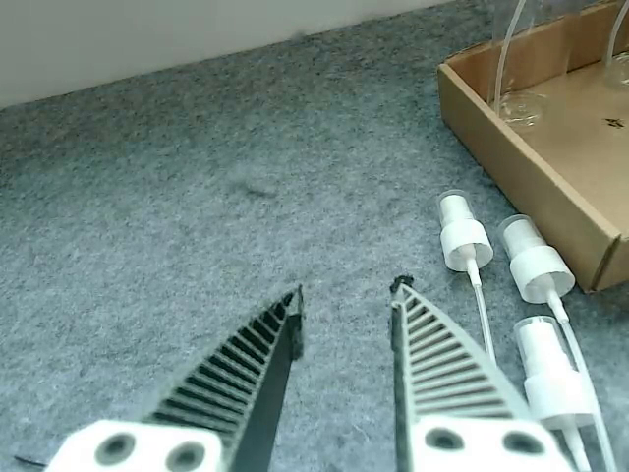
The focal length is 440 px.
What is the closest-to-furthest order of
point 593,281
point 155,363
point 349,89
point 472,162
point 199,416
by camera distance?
1. point 199,416
2. point 593,281
3. point 155,363
4. point 472,162
5. point 349,89

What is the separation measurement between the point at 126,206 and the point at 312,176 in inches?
5.33

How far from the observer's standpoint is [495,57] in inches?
10.81

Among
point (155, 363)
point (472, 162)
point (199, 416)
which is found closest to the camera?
point (199, 416)

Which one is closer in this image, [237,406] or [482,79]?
[237,406]

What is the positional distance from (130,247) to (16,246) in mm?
95

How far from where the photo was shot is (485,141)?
0.808 feet

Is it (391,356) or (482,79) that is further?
(482,79)

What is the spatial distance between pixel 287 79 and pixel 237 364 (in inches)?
12.29

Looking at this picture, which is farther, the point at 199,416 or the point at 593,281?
the point at 593,281

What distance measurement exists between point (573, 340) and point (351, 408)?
0.097m

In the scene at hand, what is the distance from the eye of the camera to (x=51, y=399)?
235 mm

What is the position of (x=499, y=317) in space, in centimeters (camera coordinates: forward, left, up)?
(21.0, -8.8, -3.9)

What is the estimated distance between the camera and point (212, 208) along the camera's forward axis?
0.296 m

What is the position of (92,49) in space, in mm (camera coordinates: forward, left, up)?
(411, 204, 171)

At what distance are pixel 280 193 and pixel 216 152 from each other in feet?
0.239

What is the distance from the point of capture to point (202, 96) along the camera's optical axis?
1.251 feet

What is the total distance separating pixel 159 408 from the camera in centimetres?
8.7

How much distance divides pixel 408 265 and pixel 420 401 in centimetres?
15.3

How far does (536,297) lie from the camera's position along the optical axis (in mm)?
202

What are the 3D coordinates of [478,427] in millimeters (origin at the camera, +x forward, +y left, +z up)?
(76, -28, -33)

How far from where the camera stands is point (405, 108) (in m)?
0.316

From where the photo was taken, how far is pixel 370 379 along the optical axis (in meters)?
0.205
